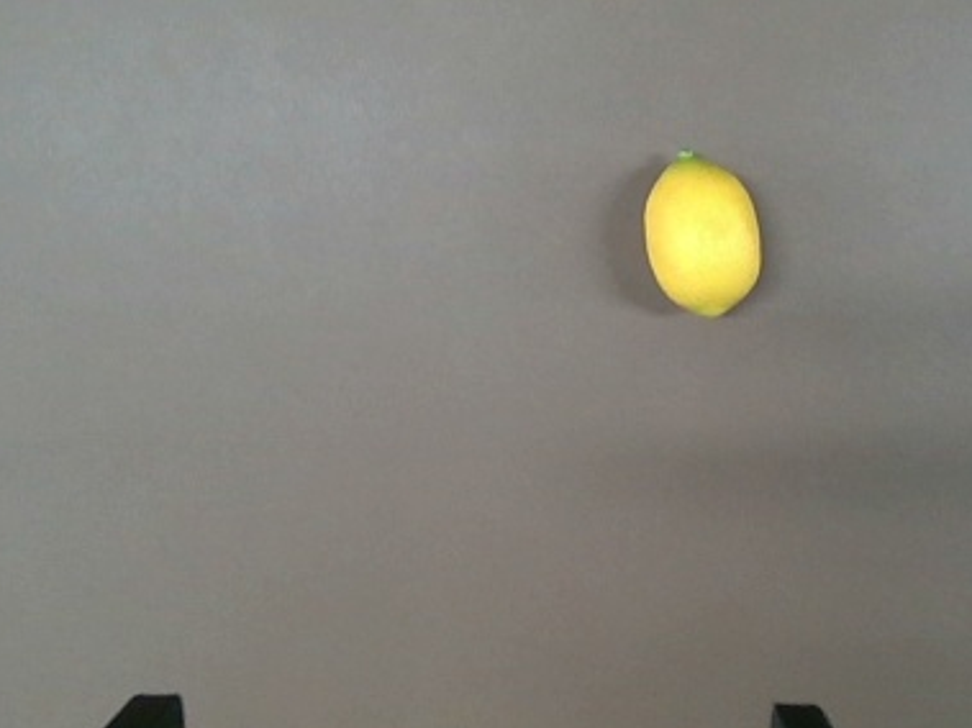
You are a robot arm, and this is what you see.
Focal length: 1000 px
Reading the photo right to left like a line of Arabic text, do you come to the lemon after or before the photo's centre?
before
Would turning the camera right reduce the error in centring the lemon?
yes
